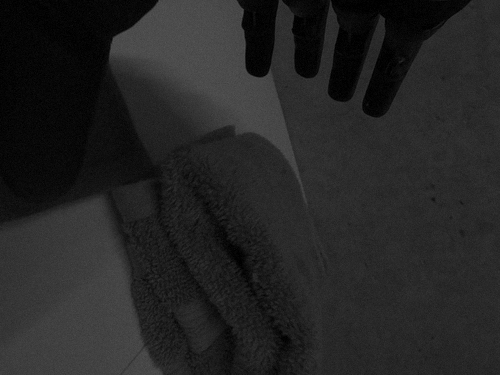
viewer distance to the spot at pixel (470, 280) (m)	0.528
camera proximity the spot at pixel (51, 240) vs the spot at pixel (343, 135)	spot at pixel (51, 240)
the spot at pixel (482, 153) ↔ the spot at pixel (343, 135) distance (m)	0.206
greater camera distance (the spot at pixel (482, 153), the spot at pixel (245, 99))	spot at pixel (482, 153)
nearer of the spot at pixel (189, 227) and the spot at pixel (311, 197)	spot at pixel (189, 227)
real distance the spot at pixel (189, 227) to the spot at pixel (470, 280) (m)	0.583
